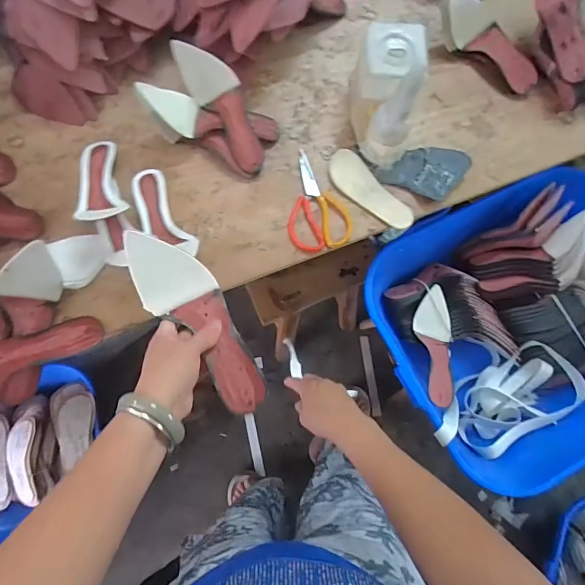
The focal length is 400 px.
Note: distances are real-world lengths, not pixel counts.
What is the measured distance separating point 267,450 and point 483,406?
2.361ft

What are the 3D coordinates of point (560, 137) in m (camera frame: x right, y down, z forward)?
(0.530, -0.306, 0.786)

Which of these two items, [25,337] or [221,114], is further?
[221,114]

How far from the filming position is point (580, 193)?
2.773 ft

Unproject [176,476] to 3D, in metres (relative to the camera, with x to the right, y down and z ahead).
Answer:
(-0.367, 0.584, 1.264)

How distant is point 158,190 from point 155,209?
0.123 feet

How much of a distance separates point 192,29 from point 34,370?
2.115 ft

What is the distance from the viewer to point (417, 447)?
1.261m

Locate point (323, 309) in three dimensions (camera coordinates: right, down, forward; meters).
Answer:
(0.107, 0.060, 1.382)

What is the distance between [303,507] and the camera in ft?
2.615

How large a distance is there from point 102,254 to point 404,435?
3.486ft

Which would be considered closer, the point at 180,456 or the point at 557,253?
the point at 557,253

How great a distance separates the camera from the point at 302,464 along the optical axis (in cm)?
125.1

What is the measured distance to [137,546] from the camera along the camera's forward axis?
1162 millimetres

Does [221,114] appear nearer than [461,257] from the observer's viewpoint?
Yes

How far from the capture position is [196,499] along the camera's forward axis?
1250mm

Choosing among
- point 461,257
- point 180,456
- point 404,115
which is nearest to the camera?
point 404,115

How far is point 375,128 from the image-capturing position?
68.9cm

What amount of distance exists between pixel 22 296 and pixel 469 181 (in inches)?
30.40

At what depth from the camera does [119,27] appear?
2.289 feet

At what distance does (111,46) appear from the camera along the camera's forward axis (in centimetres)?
71.1

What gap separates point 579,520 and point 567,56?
1180 millimetres

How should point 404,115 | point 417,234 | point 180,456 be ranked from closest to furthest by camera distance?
point 404,115, point 417,234, point 180,456
